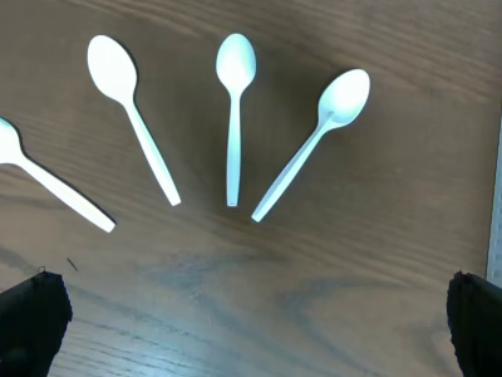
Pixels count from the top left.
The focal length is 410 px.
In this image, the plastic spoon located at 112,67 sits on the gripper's left.
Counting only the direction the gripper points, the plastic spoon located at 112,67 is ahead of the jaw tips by 11 inches.
